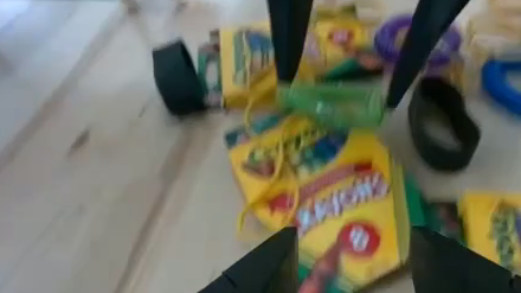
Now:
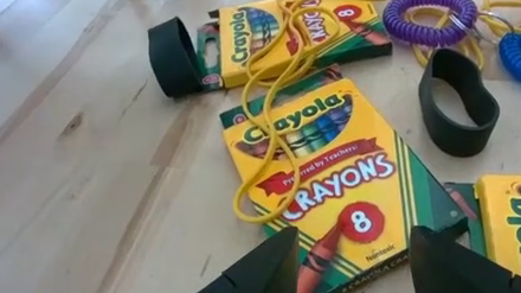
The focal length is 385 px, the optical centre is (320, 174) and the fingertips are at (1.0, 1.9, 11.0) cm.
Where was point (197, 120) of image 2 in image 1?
[201, 138]
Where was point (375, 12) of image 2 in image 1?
[367, 36]
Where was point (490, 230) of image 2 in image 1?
[472, 245]
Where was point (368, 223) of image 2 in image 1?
[365, 241]
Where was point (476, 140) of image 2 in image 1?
[460, 161]
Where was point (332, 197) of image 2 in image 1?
[331, 216]
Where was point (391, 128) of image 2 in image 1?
[385, 151]
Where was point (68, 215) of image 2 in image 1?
[79, 228]
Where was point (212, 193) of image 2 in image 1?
[218, 211]
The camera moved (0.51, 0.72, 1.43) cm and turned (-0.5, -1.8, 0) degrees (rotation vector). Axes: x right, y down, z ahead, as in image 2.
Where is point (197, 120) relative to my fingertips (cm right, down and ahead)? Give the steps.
Match in image 1: (201, 138)
Lens distortion: small
Without the rotation = (201, 138) rotated by (0.5, 1.8, 0) degrees = (214, 135)
Disparity in x = 214 - 197 = 17 px
Pixels from centre = 214 - 320 = -106 px
Depth = (focal length * move right - pixels from centre * move ahead) / disparity = (385 * 0.51 - (-106) * 1.43) / 17 = (196.35 - (-151.58)) / 17 = 347.93 / 17 = 20.5 cm
Right of the camera = (x - centre x) * depth / focal length = (197 - 320) * 20.5 / 385 = -6.5 cm
Down from the camera = (y - centre y) * depth / focal length = (120 - 174) * 20.5 / 385 = -2.9 cm
From the fingertips = (right, down, depth) - fingertips = (-6.5, -2.9, 20.5) - (1.0, 1.9, 11.0) = (-7.5, -4.8, 9.5) cm
Would closing now pinch that exact spot? no
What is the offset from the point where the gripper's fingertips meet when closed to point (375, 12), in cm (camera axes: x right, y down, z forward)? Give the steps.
Match in image 1: (367, 36)
Lens distortion: small
Without the rotation = (367, 36) rotated by (0.5, 1.8, 0) degrees = (379, 32)
Disparity in y = 32 - 12 = 20 px
Pixels from centre = 32 - 174 = -142 px
Depth = (focal length * move down - pixels from centre * move ahead) / disparity = (385 * 0.72 - (-142) * 1.43) / 20 = (277.2 - (-203.06)) / 20 = 480.26 / 20 = 24.0 cm
Right of the camera = (x - centre x) * depth / focal length = (375 - 320) * 24.0 / 385 = 3.4 cm
Down from the camera = (y - centre y) * depth / focal length = (12 - 174) * 24.0 / 385 = -10.1 cm
From the fingertips = (right, down, depth) - fingertips = (3.4, -10.1, 24.0) - (1.0, 1.9, 11.0) = (2.4, -12.0, 13.0) cm
Would closing now pinch that exact spot? no
